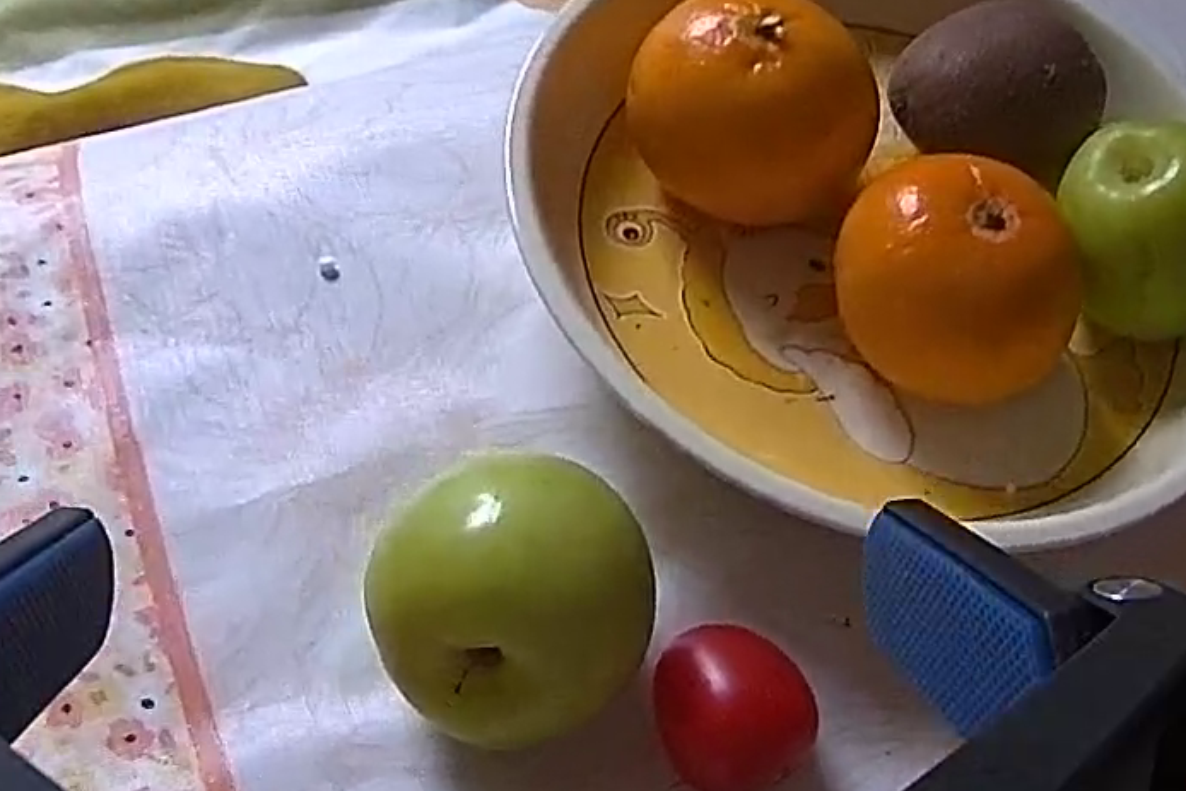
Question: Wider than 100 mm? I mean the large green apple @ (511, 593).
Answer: no

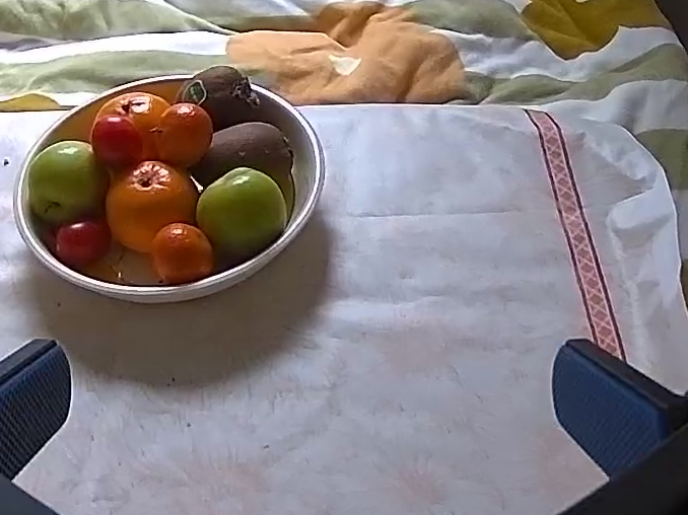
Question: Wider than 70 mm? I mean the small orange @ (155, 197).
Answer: no

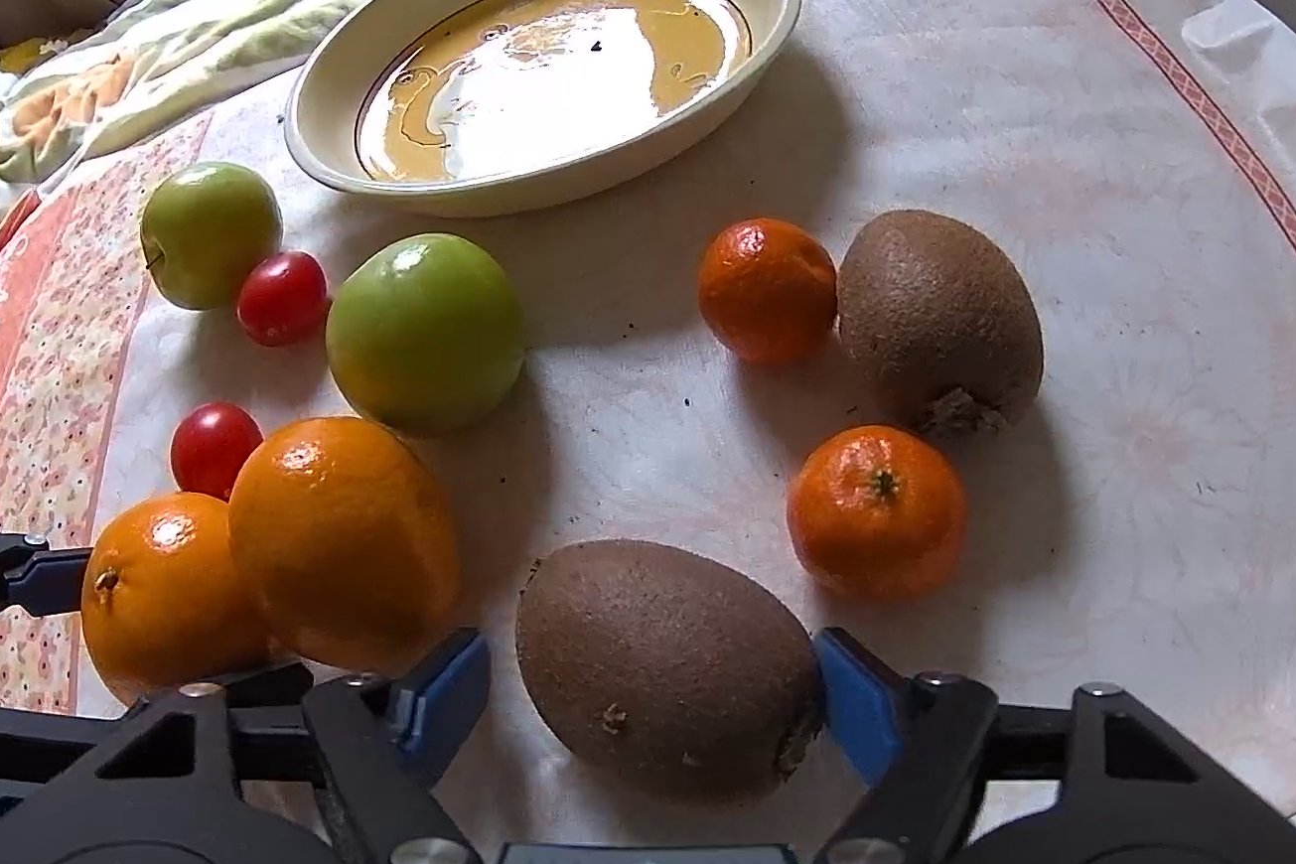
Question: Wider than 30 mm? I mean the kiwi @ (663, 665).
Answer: yes

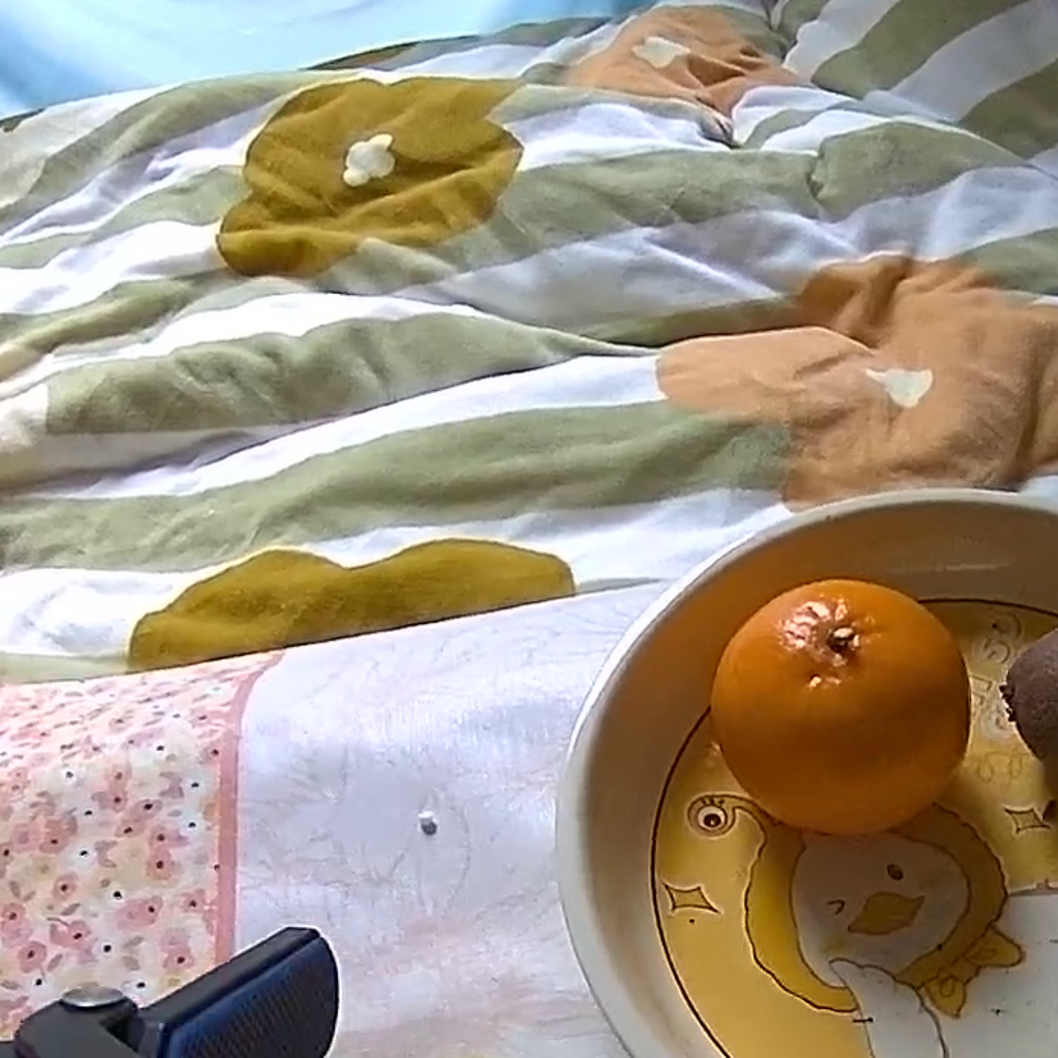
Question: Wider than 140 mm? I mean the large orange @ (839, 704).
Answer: no

